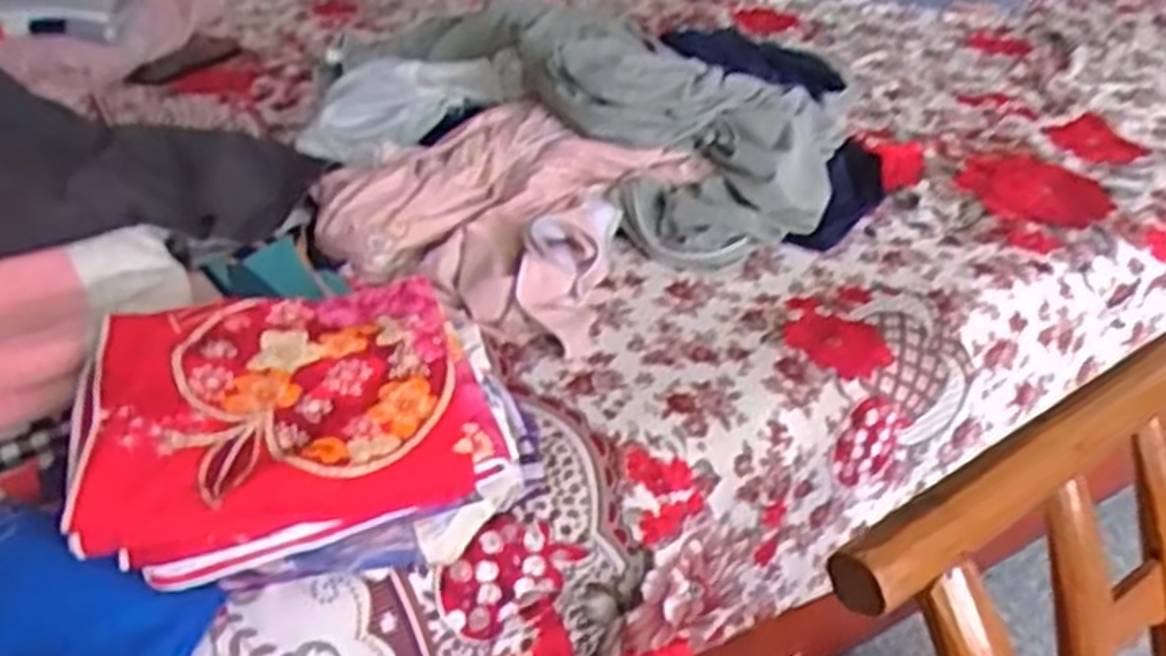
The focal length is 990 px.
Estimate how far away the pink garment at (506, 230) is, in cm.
91.6
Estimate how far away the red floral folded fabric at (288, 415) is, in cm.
60.6
